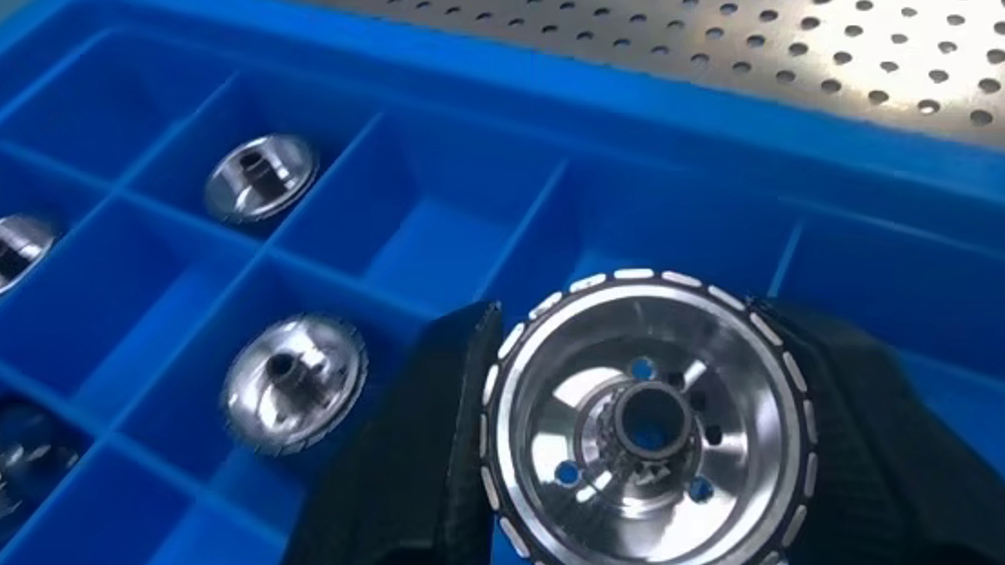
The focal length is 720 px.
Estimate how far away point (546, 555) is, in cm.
7.5
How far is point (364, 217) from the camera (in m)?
0.195
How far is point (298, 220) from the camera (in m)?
0.177
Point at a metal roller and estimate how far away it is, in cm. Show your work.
Position in the image: (647, 447)
Edges: (482, 443), (813, 443)
Span in pixels = 813 - 482 = 331 px
Real span: about 3.6 cm
Distance from the camera = focal length * real span / span in pixels = 720 * 3.6 / 331 = 7.8 cm
